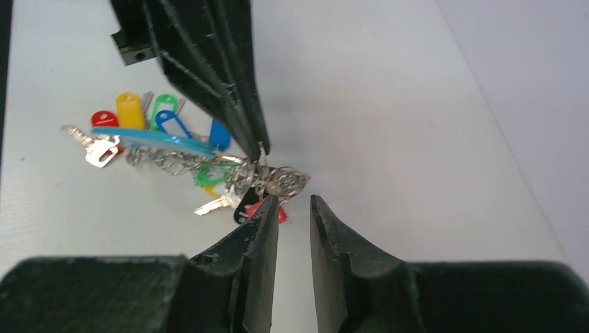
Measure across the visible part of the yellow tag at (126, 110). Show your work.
Actual span ≈ 2.3 cm
Edges: (117, 112), (141, 109)
Span in the image = √((141 - 117)² + (112 - 109)²) = 24 px
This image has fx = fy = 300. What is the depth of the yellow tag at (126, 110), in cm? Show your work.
Distance from the camera = focal length · actual span / span in the image = 300 · 2.3 / 24 = 28.8 cm
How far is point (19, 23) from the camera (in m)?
0.29
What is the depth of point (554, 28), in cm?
46.9
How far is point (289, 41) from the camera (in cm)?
43.0
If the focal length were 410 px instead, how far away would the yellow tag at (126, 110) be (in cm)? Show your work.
Distance from the camera = focal length · actual span / span in the image = 410 · 2.3 / 24 = 39.3 cm
